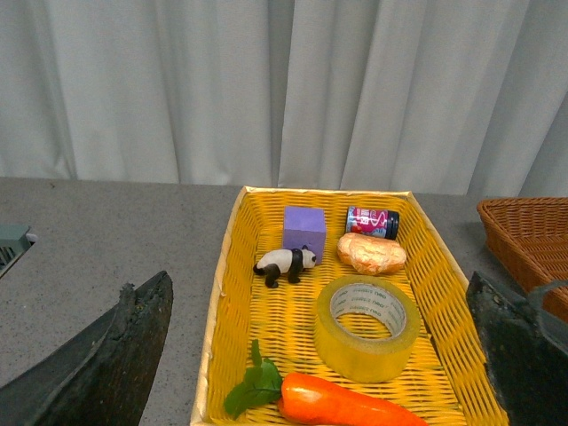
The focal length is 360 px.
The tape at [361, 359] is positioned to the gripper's right.
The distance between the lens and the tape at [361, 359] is 350 millimetres.
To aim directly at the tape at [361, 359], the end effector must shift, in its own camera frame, down.
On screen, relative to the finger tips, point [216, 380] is lower.
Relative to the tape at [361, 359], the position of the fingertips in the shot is higher.
